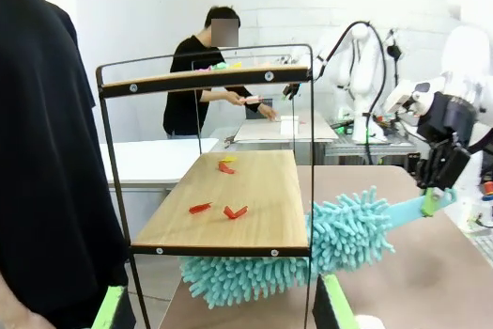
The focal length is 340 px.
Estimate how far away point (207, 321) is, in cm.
47.5
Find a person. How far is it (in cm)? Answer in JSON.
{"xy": [0, 125], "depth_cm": 42.3}
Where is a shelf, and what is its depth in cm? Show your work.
Pixel: (224, 195)
Opposite edges: (161, 205), (302, 203)
Size in pixels = √((302 − 161)² + (205 − 203)²) = 141 px
Actual size ≈ 19.5 cm
Distance from the camera = focal length × actual size ÷ size in pixels = 340 × 19.5 ÷ 141 = 47.0 cm
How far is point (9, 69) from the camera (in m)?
0.418
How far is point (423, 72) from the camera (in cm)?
292.7
